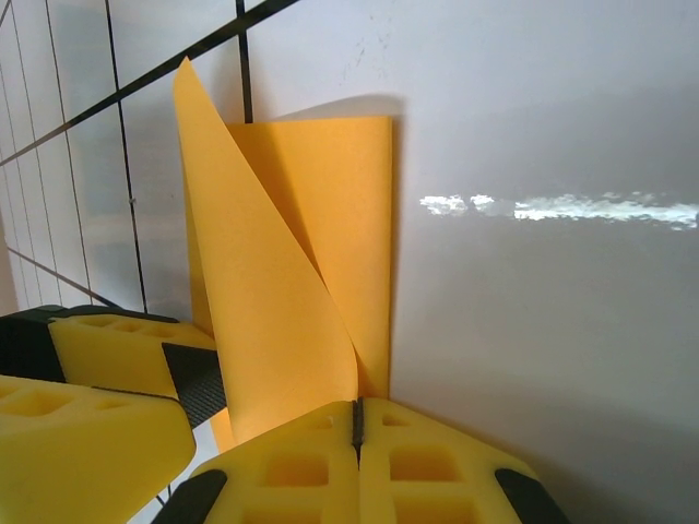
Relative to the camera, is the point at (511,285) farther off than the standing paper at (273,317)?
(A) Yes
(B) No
(B) No
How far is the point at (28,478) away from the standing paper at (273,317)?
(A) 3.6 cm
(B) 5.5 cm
(B) 5.5 cm
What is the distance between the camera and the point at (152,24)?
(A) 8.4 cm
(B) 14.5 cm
(B) 14.5 cm
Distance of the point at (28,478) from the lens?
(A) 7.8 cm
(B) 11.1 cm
(A) 7.8 cm
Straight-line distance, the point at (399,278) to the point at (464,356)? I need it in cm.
1.9 cm
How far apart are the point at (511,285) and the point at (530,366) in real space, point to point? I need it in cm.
1.3 cm
